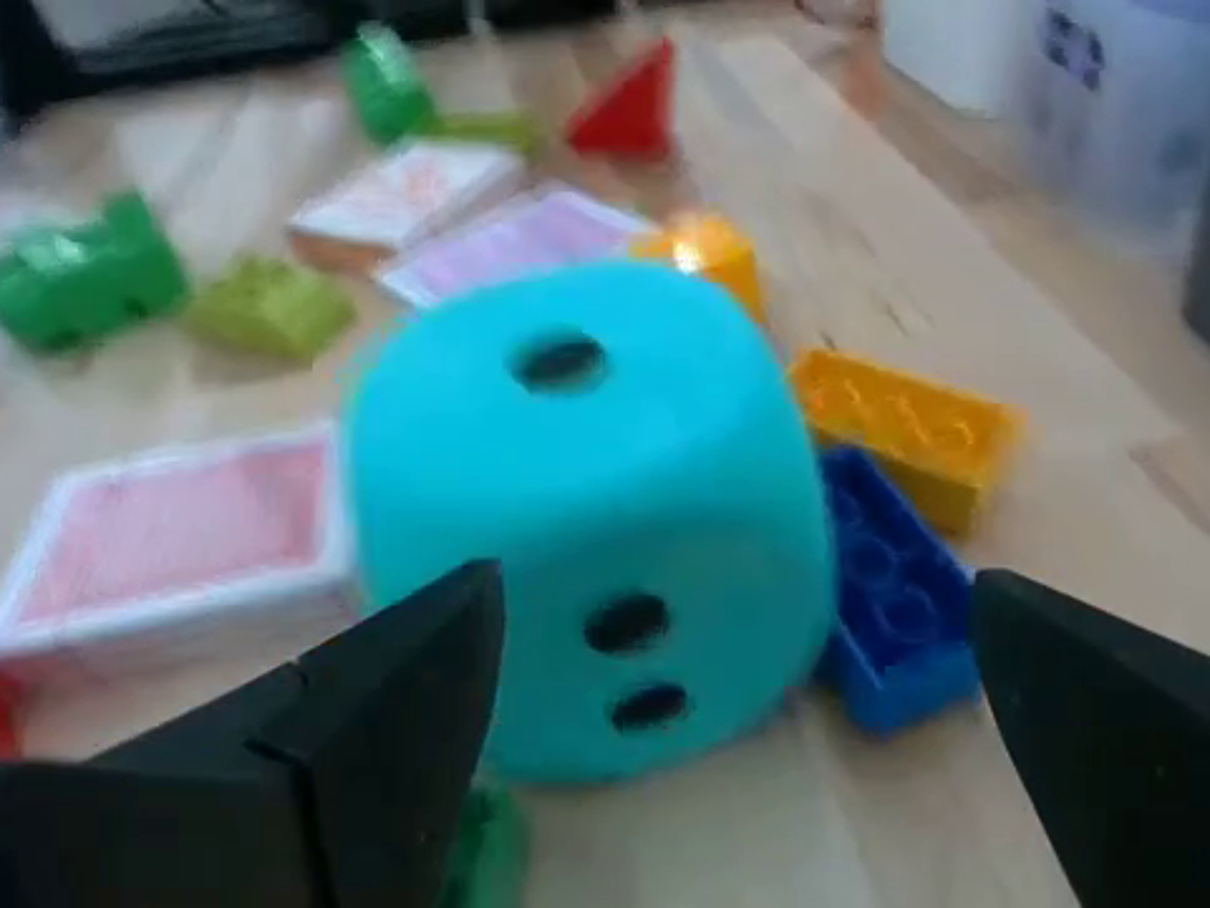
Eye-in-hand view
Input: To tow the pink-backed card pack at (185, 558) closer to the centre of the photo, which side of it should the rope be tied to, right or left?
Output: right
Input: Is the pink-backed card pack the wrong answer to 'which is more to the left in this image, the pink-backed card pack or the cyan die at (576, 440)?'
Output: no
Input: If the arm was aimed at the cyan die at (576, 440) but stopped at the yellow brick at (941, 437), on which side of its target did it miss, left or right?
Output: right
